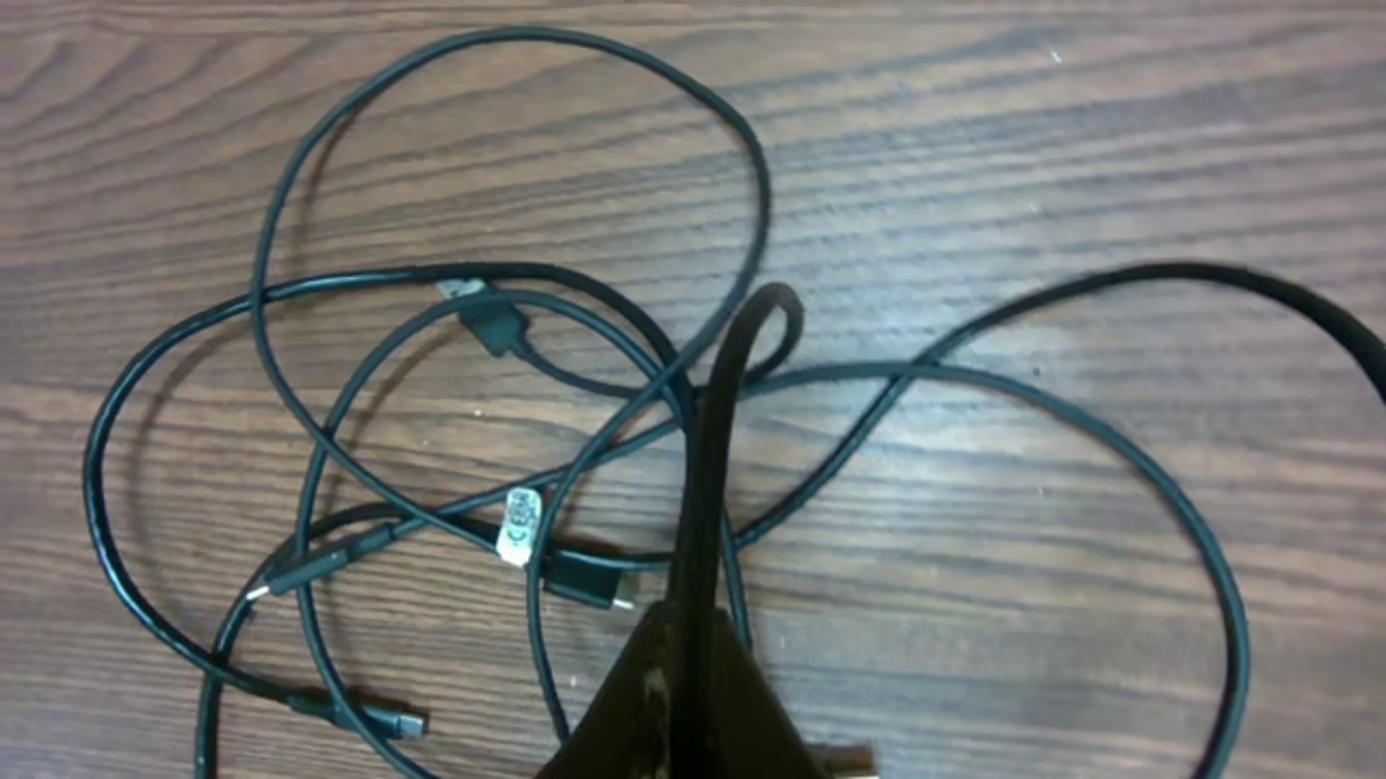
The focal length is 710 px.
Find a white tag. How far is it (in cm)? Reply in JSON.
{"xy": [522, 498], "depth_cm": 20.8}
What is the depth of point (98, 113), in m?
0.24
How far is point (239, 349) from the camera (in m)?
0.23
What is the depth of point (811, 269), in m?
0.21
